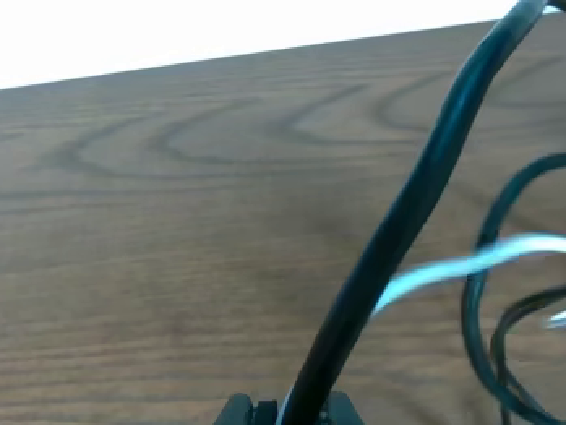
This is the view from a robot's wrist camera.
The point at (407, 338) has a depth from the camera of 0.382 metres.
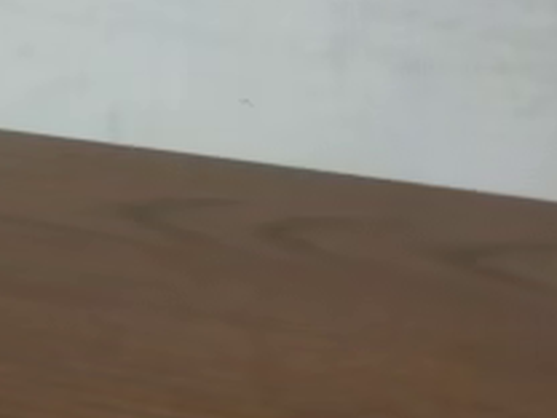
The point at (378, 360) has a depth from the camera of 0.435 metres.
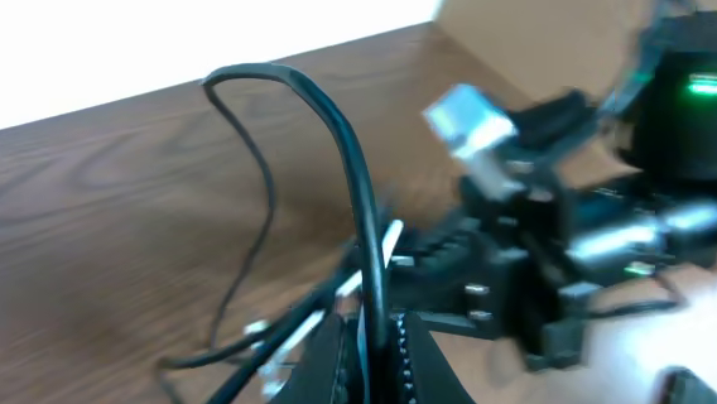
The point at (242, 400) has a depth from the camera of 0.372 metres.
